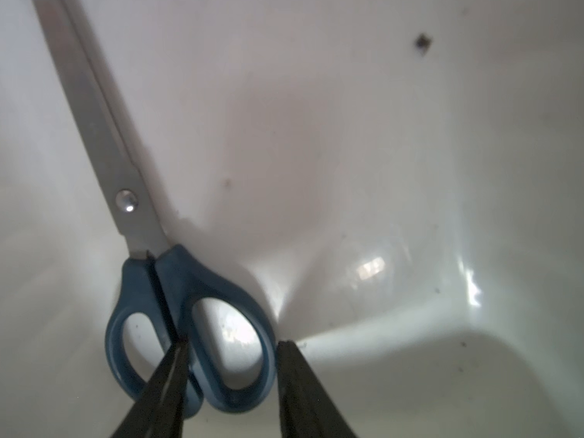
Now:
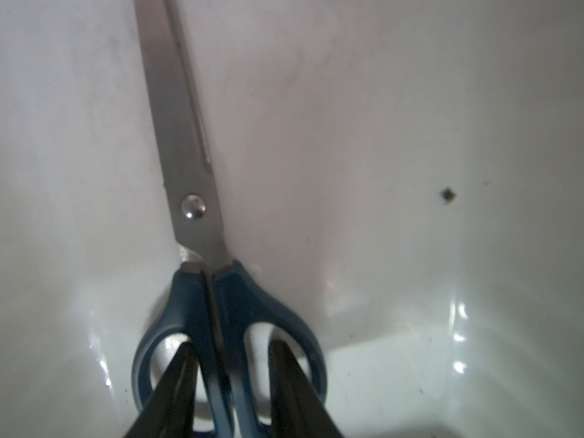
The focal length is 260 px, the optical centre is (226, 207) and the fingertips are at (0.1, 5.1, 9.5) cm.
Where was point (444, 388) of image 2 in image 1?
[463, 286]
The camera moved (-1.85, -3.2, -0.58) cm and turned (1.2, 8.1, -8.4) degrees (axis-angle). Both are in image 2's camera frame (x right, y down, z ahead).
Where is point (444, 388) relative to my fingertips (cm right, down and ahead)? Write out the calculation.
Same point in image 1: (463, 286)
Lens distortion: small, but non-square pixels can throw off triangulation
Estimated depth ≈ 9.9 cm
Right of the camera ≈ 8.3 cm
Down from the camera ≈ 6.5 cm
Offset = (right, down, depth) - fingertips = (8.3, 6.5, 9.9) - (0.1, 5.1, 9.5) = (8.2, 1.4, 0.4) cm
If I closed now, would that point be between the fingertips? no
